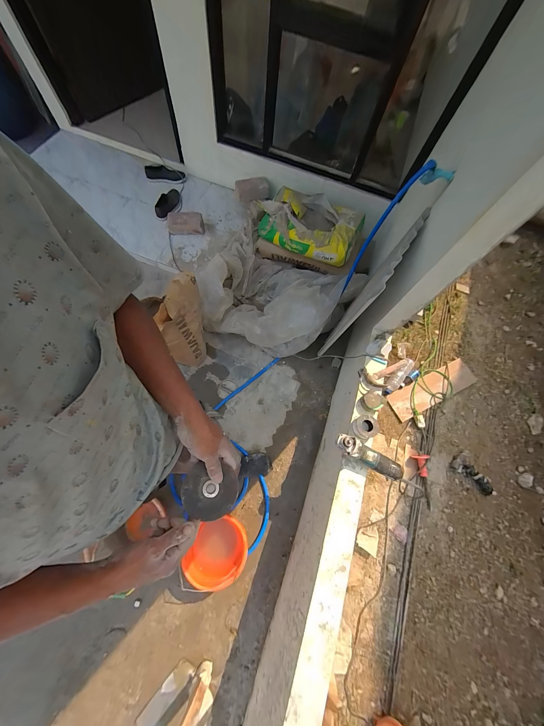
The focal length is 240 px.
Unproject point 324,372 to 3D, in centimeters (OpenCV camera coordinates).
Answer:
(29.7, 5.2, 138.5)

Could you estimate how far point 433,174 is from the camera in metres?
0.82

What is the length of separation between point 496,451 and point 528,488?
0.19 meters

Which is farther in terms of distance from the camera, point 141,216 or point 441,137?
point 141,216

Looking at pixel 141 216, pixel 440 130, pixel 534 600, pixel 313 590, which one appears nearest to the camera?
pixel 313 590

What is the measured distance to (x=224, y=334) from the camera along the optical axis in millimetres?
1372

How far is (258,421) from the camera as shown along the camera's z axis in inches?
49.69

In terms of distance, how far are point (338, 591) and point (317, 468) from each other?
44.2 cm

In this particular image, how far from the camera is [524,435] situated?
1.30m

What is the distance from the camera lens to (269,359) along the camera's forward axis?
4.447 ft

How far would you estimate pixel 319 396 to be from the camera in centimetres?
134.0

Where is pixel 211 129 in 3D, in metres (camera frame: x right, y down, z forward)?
(-0.352, -1.370, 1.424)

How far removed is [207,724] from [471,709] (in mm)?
973

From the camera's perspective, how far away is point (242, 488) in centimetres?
112.6

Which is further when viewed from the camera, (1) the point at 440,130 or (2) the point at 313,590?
(1) the point at 440,130

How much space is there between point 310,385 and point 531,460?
1.20 m

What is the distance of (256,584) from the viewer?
103.5 cm

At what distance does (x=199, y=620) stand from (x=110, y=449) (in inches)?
46.79

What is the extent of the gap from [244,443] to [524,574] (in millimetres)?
1360

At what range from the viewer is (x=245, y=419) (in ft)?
4.13

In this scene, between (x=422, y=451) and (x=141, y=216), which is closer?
(x=422, y=451)

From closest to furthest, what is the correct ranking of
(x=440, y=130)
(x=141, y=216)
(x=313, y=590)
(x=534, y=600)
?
(x=313, y=590) < (x=534, y=600) < (x=440, y=130) < (x=141, y=216)

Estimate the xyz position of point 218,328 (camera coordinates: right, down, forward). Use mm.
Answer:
(-285, -184, 1291)
